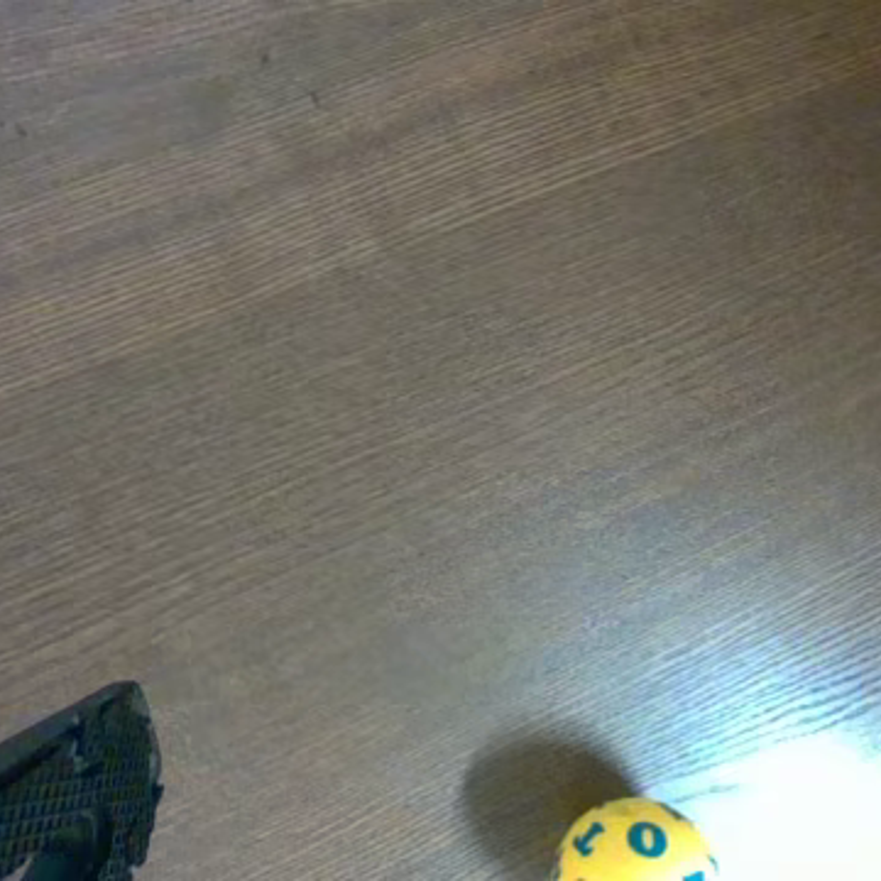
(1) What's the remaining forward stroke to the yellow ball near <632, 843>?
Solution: roughly 0.126 m
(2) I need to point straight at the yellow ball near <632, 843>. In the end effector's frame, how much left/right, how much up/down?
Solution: right by 0.034 m, down by 0.179 m
